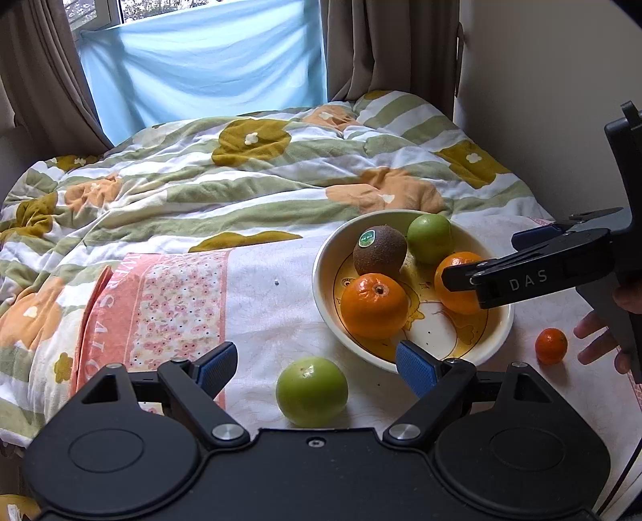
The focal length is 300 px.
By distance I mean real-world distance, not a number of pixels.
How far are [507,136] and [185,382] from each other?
126.0 cm

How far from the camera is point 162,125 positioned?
0.987 m

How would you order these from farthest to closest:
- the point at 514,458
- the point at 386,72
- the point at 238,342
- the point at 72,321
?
the point at 386,72
the point at 72,321
the point at 238,342
the point at 514,458

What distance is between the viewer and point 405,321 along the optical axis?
0.789 feet

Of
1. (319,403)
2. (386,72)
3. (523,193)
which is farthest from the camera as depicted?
(386,72)

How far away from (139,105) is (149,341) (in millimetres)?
1408

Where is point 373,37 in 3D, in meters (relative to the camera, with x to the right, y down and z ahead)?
(0.213, -0.897, 0.831)

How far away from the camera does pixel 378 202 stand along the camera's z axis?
2.167 ft

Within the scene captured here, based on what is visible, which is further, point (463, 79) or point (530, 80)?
point (463, 79)

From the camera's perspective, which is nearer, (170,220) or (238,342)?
(238,342)

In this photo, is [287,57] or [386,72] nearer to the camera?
[386,72]

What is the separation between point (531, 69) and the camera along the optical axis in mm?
627

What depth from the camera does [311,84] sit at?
3.988 feet

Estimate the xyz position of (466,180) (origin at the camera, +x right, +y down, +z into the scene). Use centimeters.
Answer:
(42.1, -27.6, 73.3)

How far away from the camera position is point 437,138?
87.6 centimetres

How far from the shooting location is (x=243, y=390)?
0.778ft

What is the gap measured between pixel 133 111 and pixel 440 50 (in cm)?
147.7

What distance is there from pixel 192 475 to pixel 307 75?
1.513 m

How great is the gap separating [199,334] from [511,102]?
1220 mm

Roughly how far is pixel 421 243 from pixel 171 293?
0.273 metres

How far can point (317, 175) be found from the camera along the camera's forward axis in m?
0.740

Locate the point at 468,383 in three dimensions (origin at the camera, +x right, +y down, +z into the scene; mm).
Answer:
(48, 33, 81)

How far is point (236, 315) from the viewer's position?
0.288m
